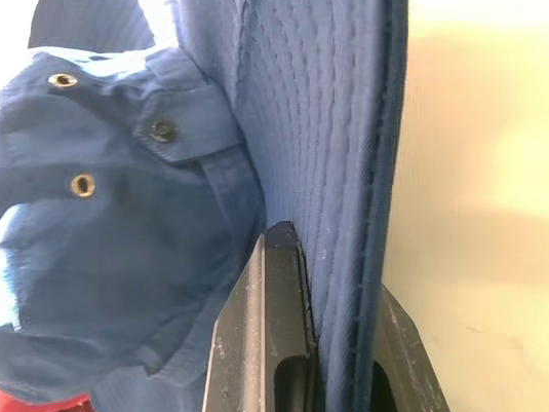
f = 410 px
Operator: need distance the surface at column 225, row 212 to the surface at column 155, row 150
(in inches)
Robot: The distance is about 1.2 inches.
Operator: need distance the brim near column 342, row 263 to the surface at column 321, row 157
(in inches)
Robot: The distance is about 0.7 inches.
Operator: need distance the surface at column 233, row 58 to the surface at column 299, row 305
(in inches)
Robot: The distance is about 3.1 inches.
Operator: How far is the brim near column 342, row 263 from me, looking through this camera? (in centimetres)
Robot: Close to 5.9 centimetres.
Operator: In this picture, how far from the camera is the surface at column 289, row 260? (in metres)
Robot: Close to 0.074 metres.
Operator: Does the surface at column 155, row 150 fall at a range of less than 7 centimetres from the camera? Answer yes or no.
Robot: no
